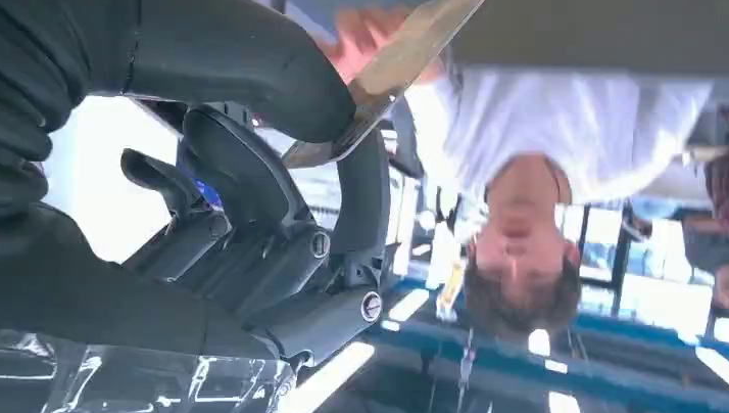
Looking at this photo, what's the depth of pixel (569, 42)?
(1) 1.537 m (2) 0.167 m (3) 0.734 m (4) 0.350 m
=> 4
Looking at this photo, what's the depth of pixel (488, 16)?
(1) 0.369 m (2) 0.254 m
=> 1
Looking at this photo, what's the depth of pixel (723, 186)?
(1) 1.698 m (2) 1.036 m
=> 1
